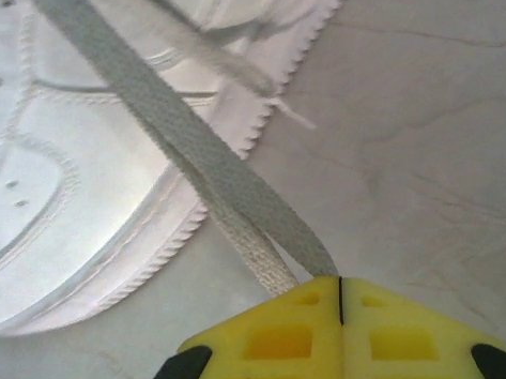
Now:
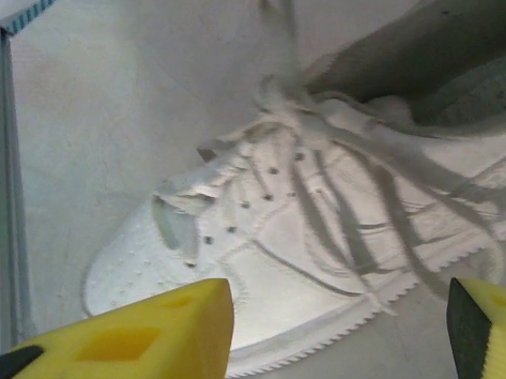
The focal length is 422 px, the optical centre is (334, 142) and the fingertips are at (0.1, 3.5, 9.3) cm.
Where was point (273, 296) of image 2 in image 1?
[103, 145]
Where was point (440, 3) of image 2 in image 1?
out of view
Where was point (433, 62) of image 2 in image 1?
out of view
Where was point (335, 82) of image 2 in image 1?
out of view
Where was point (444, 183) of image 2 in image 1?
out of view
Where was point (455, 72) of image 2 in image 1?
out of view
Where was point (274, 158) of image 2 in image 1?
out of view
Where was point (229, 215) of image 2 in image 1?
out of view
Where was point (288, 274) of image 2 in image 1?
[102, 104]
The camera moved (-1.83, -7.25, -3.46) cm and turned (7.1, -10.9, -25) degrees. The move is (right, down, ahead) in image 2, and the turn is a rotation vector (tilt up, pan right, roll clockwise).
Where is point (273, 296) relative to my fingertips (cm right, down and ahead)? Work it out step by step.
In image 1: (103, 145)
Lens distortion: small
With the camera's turn undone = (103, 145) rotated by (-7.1, 10.9, 25) degrees = (205, 120)
Shift in y = 120 - 296 = -176 px
Pixels from centre = 120 - 142 = -22 px
Depth = (focal length * move down - pixels from centre * move ahead) / shift = (422 * (-7.25) - (-22) * (-3.46)) / (-176) = (-3059.5 - 76.12) / (-176) = -3135.62 / (-176) = 17.8 cm
Right of the camera = (x - centre x) * depth / focal length = (273 - 334) * 17.8 / 422 = -2.6 cm
Down from the camera = (y - centre y) * depth / focal length = (296 - 142) * 17.8 / 422 = 6.5 cm
Offset = (right, down, depth) - fingertips = (-2.6, 6.5, 17.8) - (0.1, 3.5, 9.3) = (-2.7, 3.0, 8.5) cm
Would closing now pinch that exact spot? no
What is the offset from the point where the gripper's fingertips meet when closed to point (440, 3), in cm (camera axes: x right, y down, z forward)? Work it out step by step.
In image 1: out of view, so can't triangulate
Estimated depth ~ 15.8 cm
Right of the camera = (x - centre x) * depth / focal length = (440 - 334) * 15.8 / 422 = 4.0 cm
Down from the camera = (y - centre y) * depth / focal length = (3 - 142) * 15.8 / 422 = -5.2 cm
Offset = (right, down, depth) - fingertips = (4.0, -5.2, 15.8) - (0.1, 3.5, 9.3) = (3.9, -8.7, 6.5) cm
Would closing now pinch that exact spot? no
